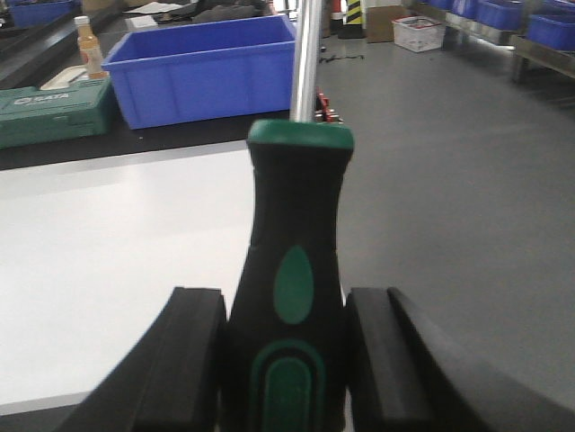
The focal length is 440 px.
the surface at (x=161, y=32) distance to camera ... 1.32 metres
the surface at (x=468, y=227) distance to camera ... 1.92 metres
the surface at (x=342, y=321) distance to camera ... 0.10 metres
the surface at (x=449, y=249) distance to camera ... 1.81 metres
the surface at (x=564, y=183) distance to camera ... 2.14 metres
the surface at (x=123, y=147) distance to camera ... 1.12 metres
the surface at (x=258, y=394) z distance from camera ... 0.10 metres
